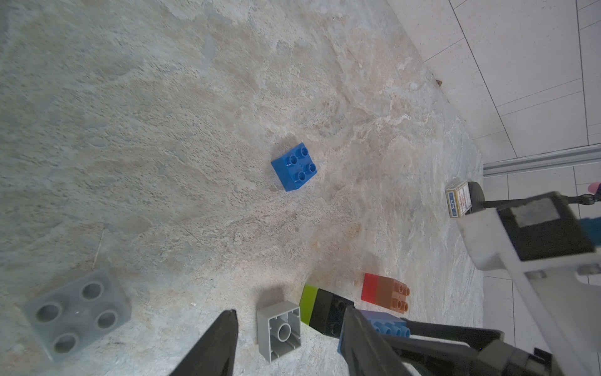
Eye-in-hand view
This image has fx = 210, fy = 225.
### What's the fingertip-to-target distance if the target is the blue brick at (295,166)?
Close to 0.122 m.

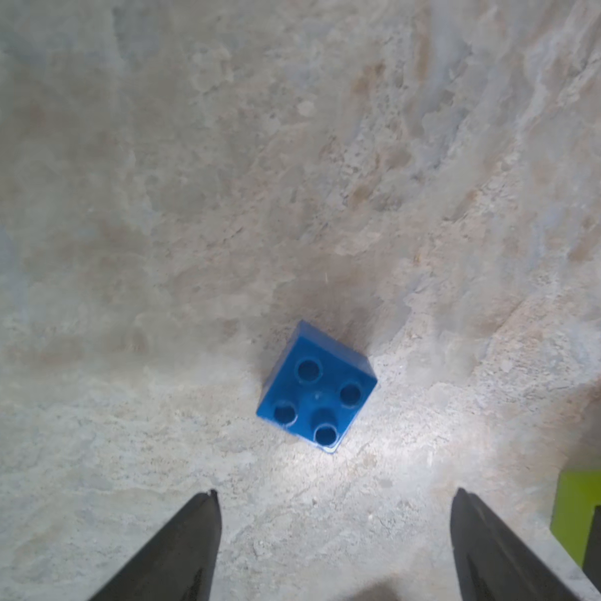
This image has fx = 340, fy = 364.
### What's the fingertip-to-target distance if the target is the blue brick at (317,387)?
Close to 0.033 m.

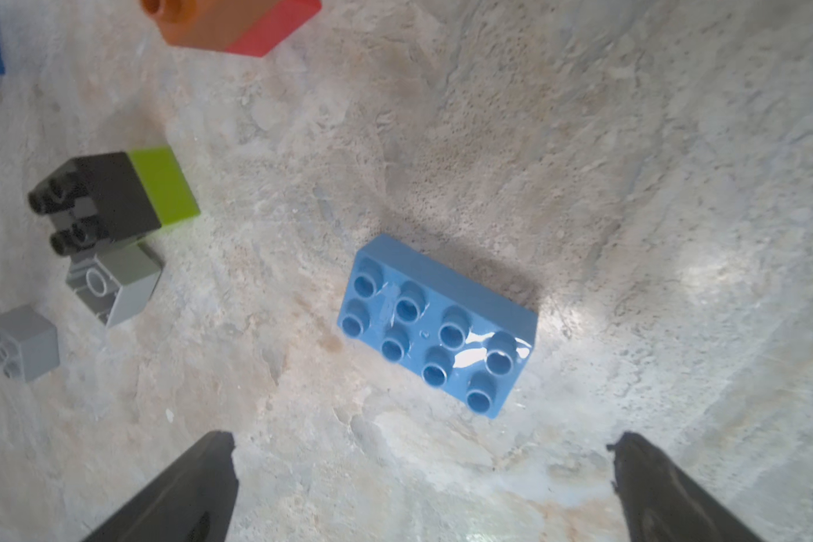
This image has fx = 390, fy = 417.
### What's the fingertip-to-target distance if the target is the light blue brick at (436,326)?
Close to 0.043 m.

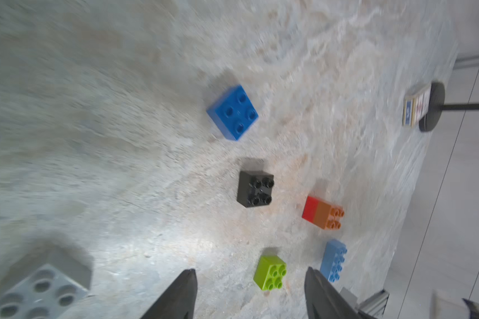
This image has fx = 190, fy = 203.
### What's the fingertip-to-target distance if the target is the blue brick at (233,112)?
Close to 0.111 m.

